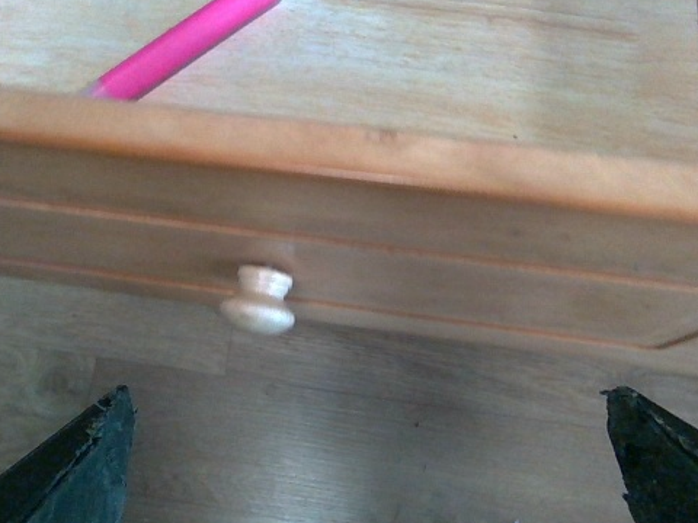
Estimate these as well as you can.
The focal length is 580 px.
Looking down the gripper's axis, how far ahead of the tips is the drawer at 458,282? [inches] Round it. 3 in
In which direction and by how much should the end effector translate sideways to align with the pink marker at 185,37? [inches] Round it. Left 3 in
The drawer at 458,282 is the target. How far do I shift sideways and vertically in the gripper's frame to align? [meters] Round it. Right 0.04 m, then down 0.02 m
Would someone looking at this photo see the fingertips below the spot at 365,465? No
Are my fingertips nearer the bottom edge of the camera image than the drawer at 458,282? Yes
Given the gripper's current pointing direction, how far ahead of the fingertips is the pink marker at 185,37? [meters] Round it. 0.20 m
